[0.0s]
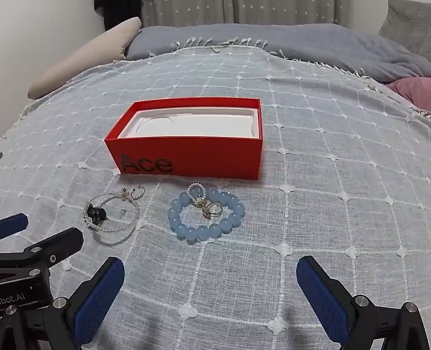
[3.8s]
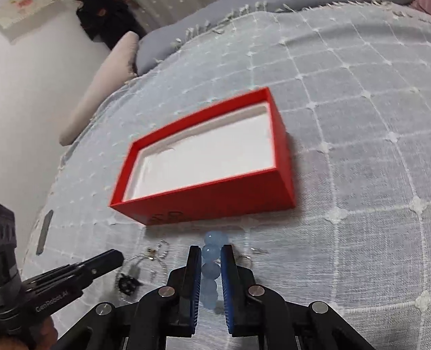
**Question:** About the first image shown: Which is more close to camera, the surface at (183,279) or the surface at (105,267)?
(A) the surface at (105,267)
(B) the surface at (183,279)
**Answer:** A

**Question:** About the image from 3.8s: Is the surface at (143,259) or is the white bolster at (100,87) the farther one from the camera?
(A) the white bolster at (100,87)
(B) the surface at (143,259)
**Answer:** A

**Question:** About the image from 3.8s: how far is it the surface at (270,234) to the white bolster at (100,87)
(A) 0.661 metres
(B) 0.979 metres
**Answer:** B

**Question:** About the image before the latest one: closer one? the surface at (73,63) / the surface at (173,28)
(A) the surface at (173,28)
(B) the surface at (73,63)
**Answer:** B

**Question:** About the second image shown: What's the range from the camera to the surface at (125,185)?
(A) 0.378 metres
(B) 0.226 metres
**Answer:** B

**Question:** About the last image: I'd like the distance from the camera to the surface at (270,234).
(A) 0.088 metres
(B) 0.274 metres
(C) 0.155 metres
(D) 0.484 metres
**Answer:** C

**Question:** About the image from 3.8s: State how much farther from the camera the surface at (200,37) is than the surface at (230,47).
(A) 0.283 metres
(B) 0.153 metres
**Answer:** B

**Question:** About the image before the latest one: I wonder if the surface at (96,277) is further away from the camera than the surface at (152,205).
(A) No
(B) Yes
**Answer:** A

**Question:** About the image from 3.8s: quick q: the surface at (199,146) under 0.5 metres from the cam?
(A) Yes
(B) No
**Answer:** A

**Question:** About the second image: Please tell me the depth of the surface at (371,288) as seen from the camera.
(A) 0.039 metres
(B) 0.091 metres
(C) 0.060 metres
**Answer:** B

